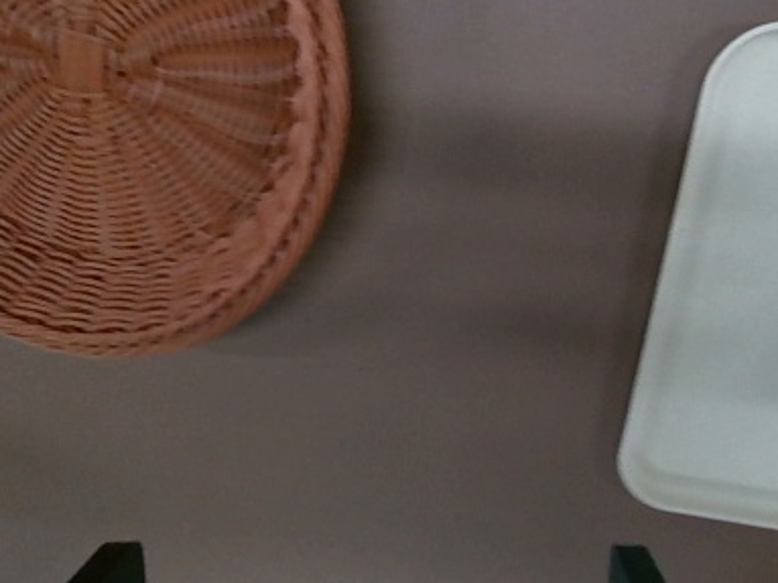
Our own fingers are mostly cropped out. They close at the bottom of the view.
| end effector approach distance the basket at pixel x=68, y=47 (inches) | 10.4 |
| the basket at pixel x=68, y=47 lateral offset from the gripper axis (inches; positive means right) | -7.0 |
